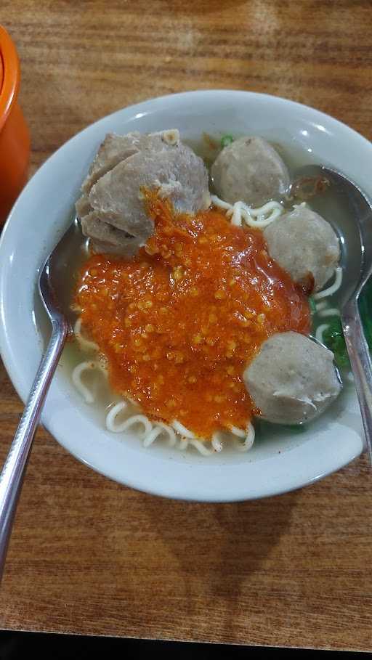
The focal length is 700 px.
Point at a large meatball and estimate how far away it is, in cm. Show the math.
Location: (127, 182)
Endpoints: (82, 229), (189, 149)
Size in pixels = √((189 − 82)² + (229 − 149)²) = 134 px
Real size ≈ 6.0 cm
Depth = focal length × real size ÷ size in pixels = 700 × 6.0 ÷ 134 = 31.3 cm
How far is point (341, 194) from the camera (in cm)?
33.5
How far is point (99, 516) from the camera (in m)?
0.316
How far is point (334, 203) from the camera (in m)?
0.340
